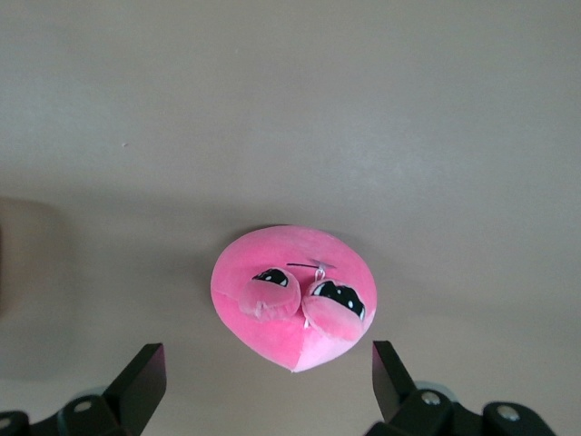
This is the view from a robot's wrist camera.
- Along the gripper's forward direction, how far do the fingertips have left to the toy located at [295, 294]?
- Looks like 124 mm.
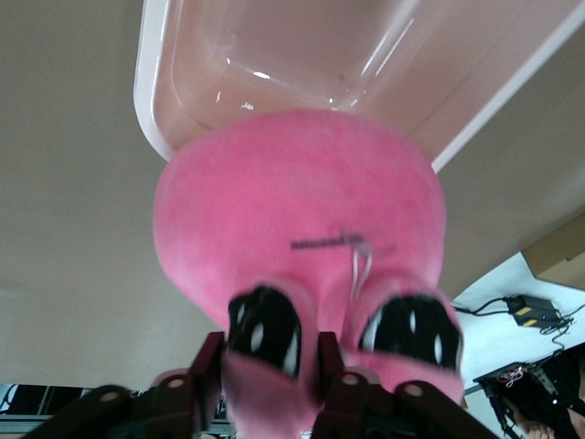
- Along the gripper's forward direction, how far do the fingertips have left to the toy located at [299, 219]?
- Looks like 24 mm.
